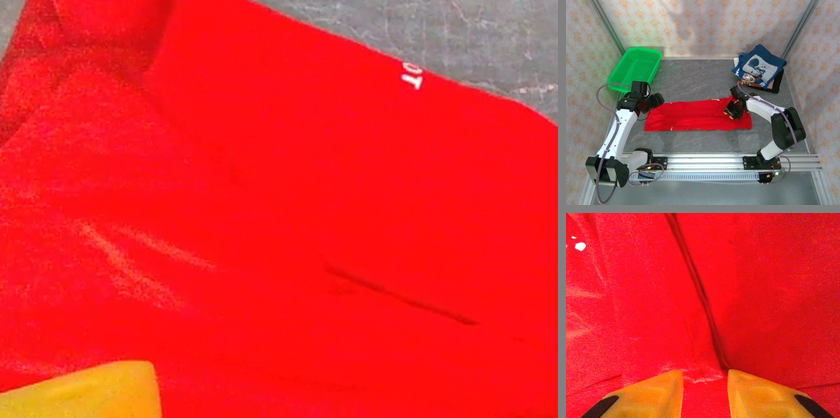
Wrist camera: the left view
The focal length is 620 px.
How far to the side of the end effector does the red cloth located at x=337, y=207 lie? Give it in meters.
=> left by 0.013
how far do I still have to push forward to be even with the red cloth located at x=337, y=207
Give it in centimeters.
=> 14.6
